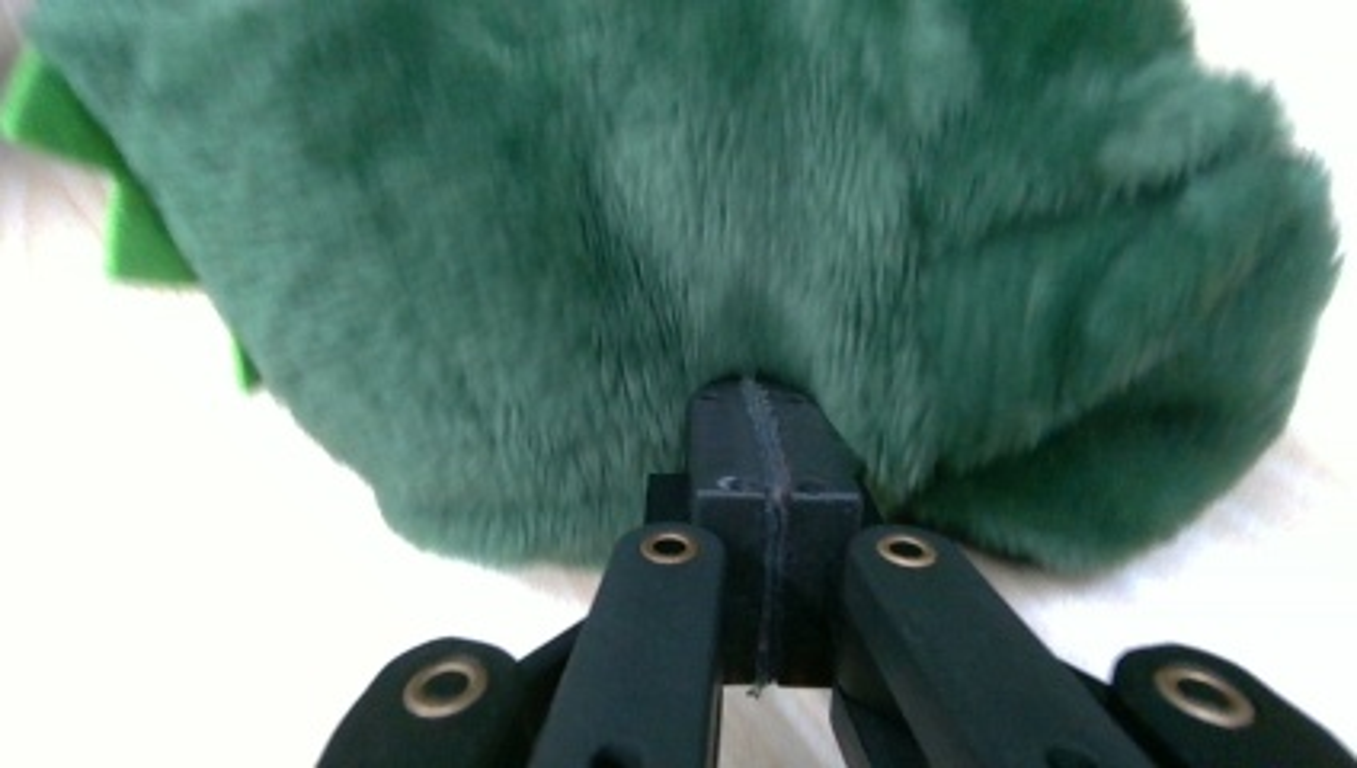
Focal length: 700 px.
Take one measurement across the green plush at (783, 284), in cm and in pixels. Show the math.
Actual size ~ 12.7 cm
Opposite edges: (203, 284), (1329, 284)
Size in pixels = 1329 - 203 = 1126 px
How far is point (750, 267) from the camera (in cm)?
8.6
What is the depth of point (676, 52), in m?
0.089
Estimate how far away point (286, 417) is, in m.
0.139
